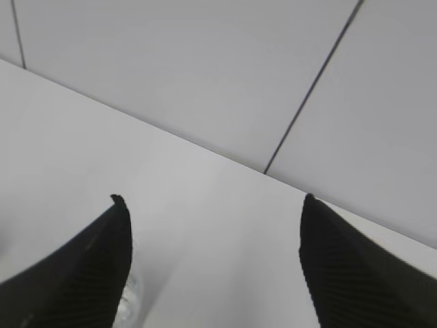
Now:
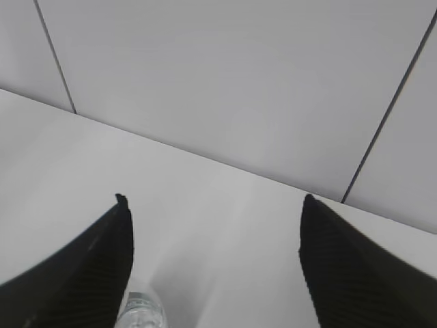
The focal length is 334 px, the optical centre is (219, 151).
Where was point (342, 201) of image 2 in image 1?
[264, 172]
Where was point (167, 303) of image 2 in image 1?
hidden
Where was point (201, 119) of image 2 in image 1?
[151, 88]
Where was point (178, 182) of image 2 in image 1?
[123, 143]
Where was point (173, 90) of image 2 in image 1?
[127, 57]
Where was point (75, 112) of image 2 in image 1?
[24, 67]
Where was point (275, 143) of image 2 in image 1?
[214, 116]
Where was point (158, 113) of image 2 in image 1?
[109, 77]
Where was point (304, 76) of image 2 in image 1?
[243, 58]
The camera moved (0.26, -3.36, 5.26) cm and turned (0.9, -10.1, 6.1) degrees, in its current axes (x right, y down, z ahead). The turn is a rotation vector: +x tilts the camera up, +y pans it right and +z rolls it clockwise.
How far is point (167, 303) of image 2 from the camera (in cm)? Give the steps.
In image 1: hidden, so can't triangulate
Estimated depth ≈ 32.8 cm
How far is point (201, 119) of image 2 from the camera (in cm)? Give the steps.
In image 1: (151, 88)
Lens distortion: small
Corrected for the turn = (151, 88) rotated by (-0.9, 10.1, -6.1) degrees = (205, 99)
Shift in y = 99 − 119 = -20 px
Pixels from centre = 99 − 151 = -52 px
Depth = (focal length × move down − pixels from centre × move ahead) ÷ shift = (334 × (-3.36) − (-52) × 5.26) ÷ (-20) = (-1122.24 − (-273.52)) ÷ (-20) = -848.72 ÷ (-20) = 42.4 cm
